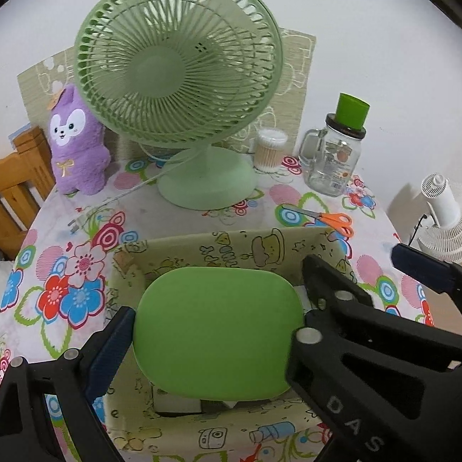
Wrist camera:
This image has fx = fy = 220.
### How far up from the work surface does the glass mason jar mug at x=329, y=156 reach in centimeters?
13.2

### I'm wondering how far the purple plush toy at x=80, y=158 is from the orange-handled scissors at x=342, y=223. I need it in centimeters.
46.6

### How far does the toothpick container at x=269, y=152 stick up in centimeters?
7.5

